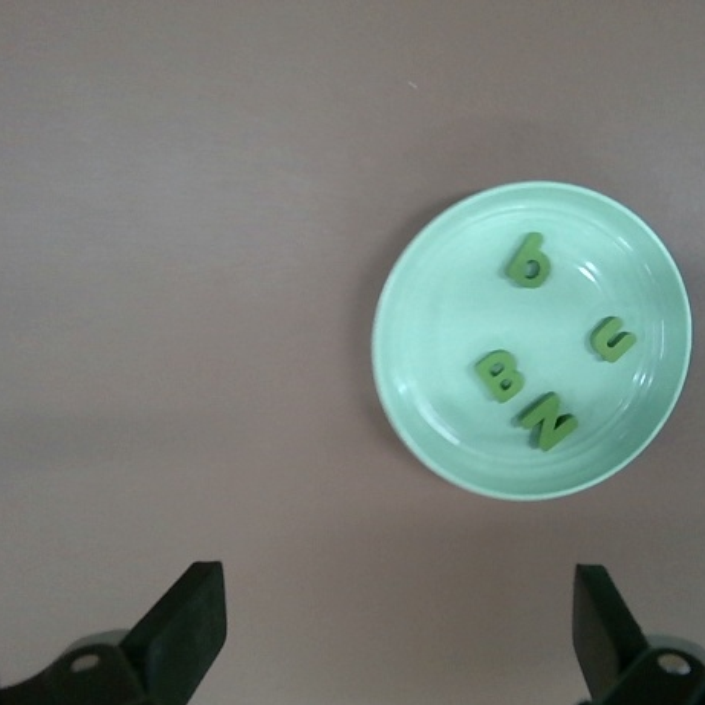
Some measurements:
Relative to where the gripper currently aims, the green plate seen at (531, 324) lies 72 mm to the right and 74 mm up.
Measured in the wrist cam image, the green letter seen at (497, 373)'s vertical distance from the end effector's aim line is 42 mm up.
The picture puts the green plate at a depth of 389 mm.
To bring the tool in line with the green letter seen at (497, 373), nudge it right.
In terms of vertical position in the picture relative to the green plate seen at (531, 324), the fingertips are further down.
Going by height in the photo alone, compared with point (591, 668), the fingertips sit higher.
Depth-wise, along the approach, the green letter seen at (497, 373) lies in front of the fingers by 227 mm.
